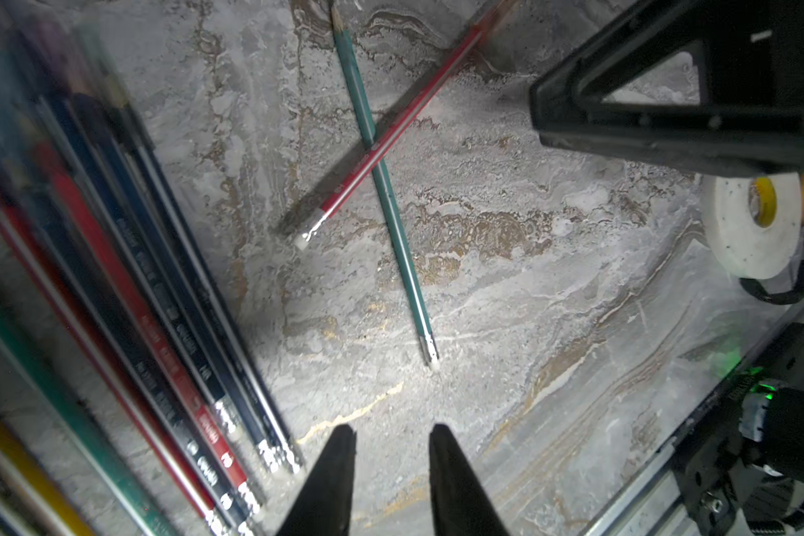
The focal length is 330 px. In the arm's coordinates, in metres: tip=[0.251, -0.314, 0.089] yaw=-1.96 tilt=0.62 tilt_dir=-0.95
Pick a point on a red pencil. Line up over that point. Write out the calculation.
Red pencil: pixel (480, 30)
Going straight down, the gripper lands at: (341, 373)
Gap right in the picture ≈ 0.078 m
Gap up in the picture ≈ 0.180 m
Picture right, in the arm's axes = (cos(yaw), sin(yaw)) = (cos(-1.96), sin(-1.96)) = (-0.379, -0.925)
Picture up, in the arm's axes = (-sin(yaw), cos(yaw)) = (0.925, -0.379)
Move = gap right × picture right + gap up × picture up = 0.078 × (-0.379, -0.925) + 0.180 × (0.925, -0.379) = (0.137, -0.140) m
Goal = tip + move = (0.251, -0.314) + (0.137, -0.140) = (0.388, -0.454) m
Length of the move = √(0.137² + (-0.140)²) = 0.196 m
Lined up before the move (within 0.02 m)? 0.196 ≥ 0.02, so no
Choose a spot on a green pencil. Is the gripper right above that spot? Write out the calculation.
Green pencil: pixel (344, 44)
Going straight down, the gripper lands at: (341, 373)
Gap right in the picture ≈ -0.002 m
Gap up in the picture ≈ 0.154 m
Picture right, in the arm's axes = (cos(yaw), sin(yaw)) = (cos(-1.96), sin(-1.96)) = (-0.379, -0.925)
Picture up, in the arm's axes = (-sin(yaw), cos(yaw)) = (0.925, -0.379)
Move = gap right × picture right + gap up × picture up = -0.002 × (-0.379, -0.925) + 0.154 × (0.925, -0.379) = (0.143, -0.057) m
Goal = tip + move = (0.251, -0.314) + (0.143, -0.057) = (0.394, -0.371) m
Length of the move = √(0.143² + (-0.057)²) = 0.154 m
Lined up (within 0.02 m)? 0.154 ≥ 0.02, so no
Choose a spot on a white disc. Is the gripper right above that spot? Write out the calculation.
White disc: pixel (752, 250)
Going straight down, the gripper lands at: (341, 373)
Gap right in the picture ≈ 0.333 m
Gap up in the picture ≈ 0.064 m
Picture right, in the arm's axes = (cos(yaw), sin(yaw)) = (cos(-1.96), sin(-1.96)) = (-0.379, -0.925)
Picture up, in the arm's axes = (-sin(yaw), cos(yaw)) = (0.925, -0.379)
Move = gap right × picture right + gap up × picture up = 0.333 × (-0.379, -0.925) + 0.064 × (0.925, -0.379) = (-0.067, -0.332) m
Goal = tip + move = (0.251, -0.314) + (-0.067, -0.332) = (0.184, -0.646) m
Length of the move = √((-0.067)² + (-0.332)²) = 0.339 m
Lined up (within 0.02 m)? 0.339 ≥ 0.02, so no
